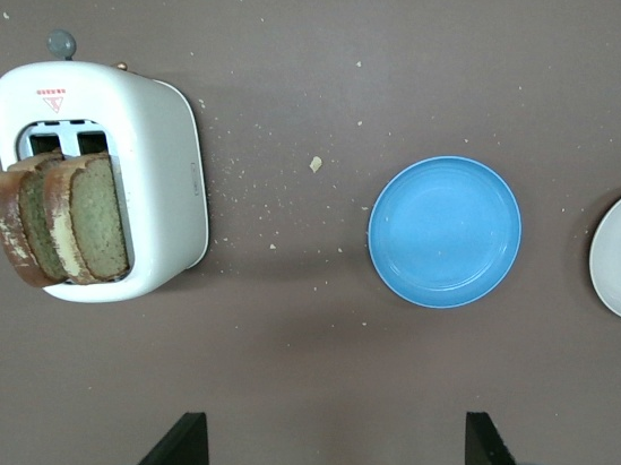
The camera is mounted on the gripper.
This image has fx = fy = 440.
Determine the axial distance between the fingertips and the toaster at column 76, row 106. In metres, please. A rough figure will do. 0.23 metres.
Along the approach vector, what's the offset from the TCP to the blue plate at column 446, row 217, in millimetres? 424 millimetres.
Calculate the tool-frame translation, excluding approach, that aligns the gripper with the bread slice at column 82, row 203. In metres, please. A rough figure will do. 0.22 metres to the left / 0.09 metres up.
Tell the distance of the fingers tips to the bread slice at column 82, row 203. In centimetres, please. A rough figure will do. 31 centimetres.
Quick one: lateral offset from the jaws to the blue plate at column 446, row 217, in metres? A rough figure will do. 0.12 metres to the right.
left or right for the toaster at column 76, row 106 Left.
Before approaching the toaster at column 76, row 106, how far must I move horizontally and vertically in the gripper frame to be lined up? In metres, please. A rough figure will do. 0.25 metres to the left / 0.17 metres up.
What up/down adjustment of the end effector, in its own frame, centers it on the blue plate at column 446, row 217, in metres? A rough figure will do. 0.08 metres up.
